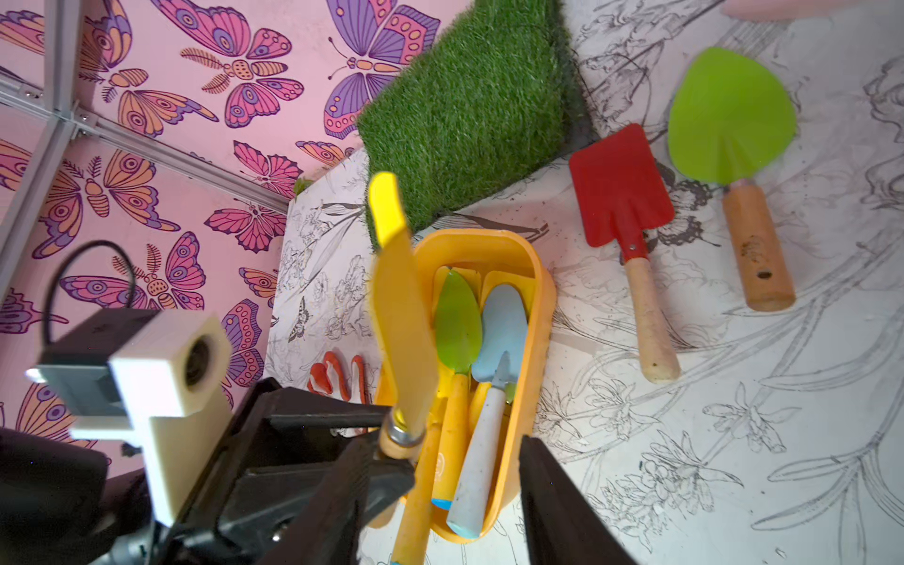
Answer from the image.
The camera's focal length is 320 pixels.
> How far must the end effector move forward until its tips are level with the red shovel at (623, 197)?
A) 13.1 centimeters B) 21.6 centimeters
B
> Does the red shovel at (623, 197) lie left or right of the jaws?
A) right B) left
A
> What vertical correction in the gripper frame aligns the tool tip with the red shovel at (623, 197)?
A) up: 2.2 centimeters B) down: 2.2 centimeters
A
